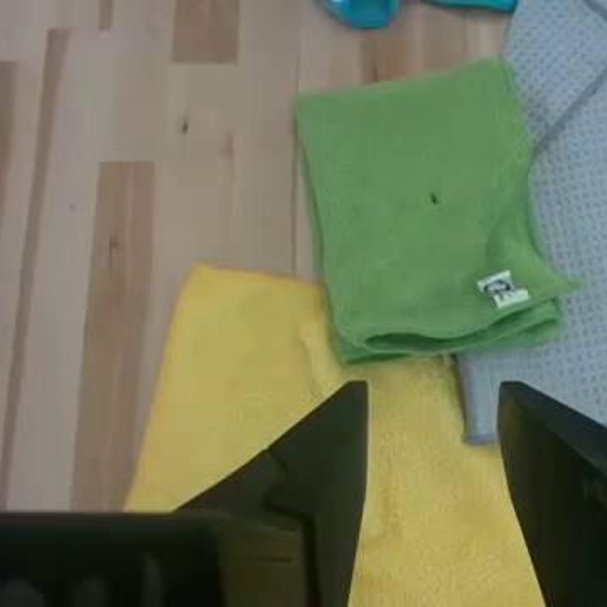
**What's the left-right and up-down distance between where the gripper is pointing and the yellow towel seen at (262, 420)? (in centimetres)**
left 8.4 cm, down 12.8 cm

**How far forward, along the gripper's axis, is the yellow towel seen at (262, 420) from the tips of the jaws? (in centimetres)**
19.4 cm

